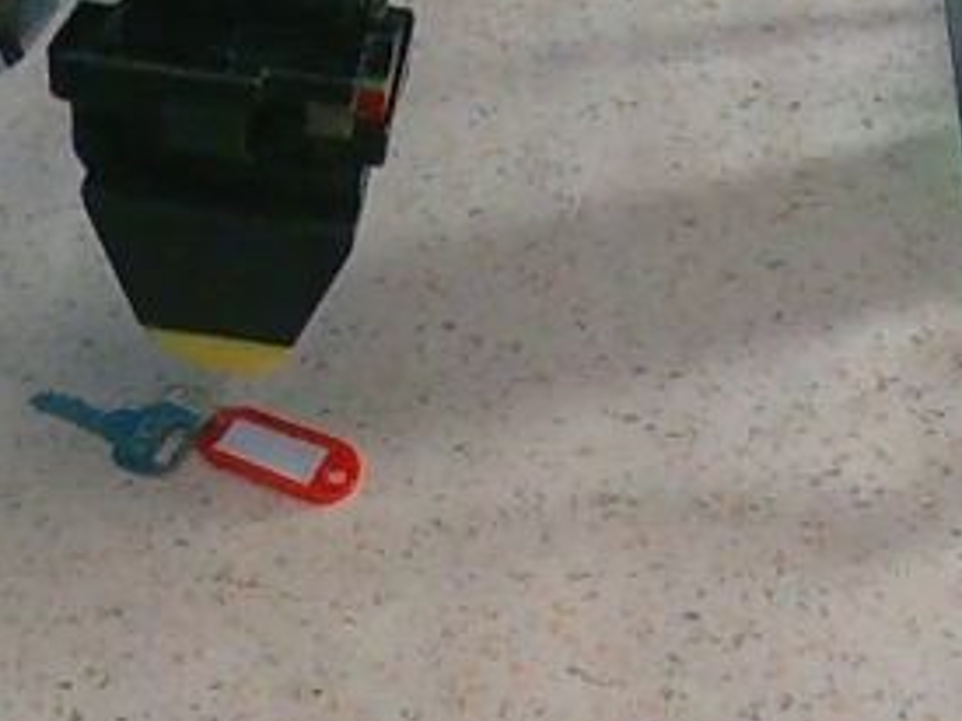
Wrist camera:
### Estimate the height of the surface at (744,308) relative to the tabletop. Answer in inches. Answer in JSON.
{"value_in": 0.0}

